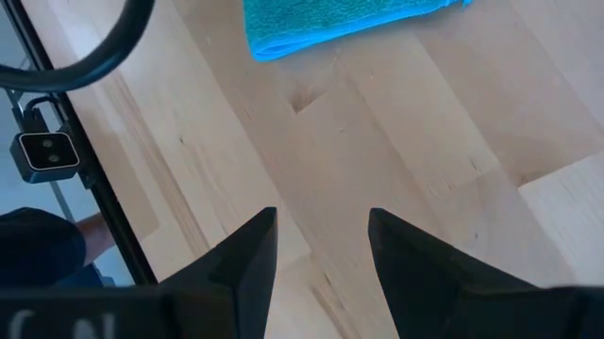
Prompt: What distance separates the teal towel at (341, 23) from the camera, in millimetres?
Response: 195 millimetres

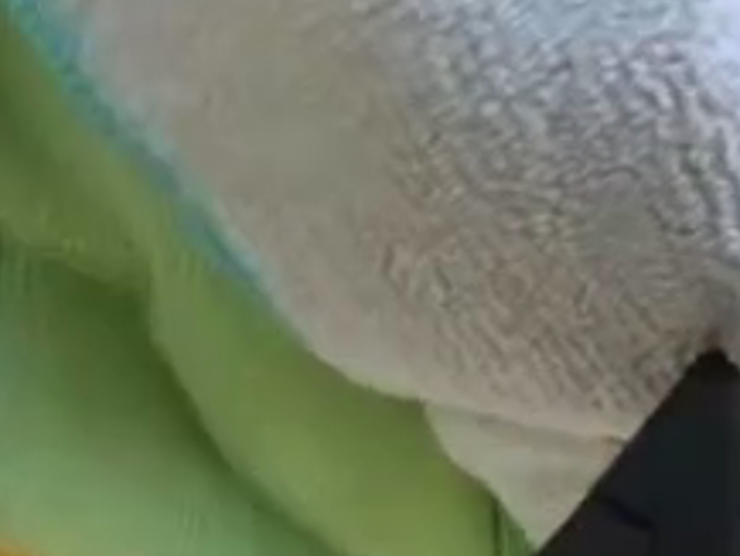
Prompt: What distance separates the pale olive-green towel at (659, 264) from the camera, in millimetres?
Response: 110 millimetres

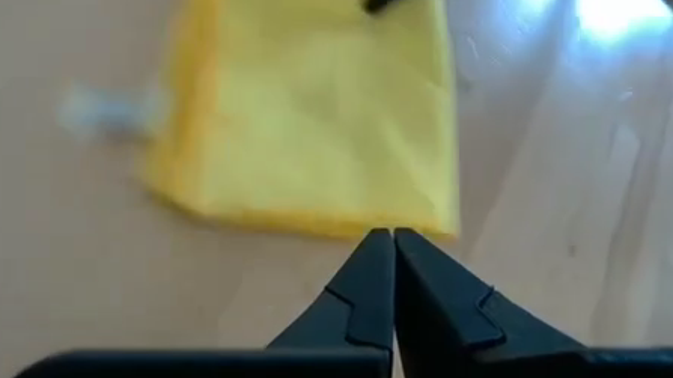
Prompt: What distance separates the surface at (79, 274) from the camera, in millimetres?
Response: 182 millimetres

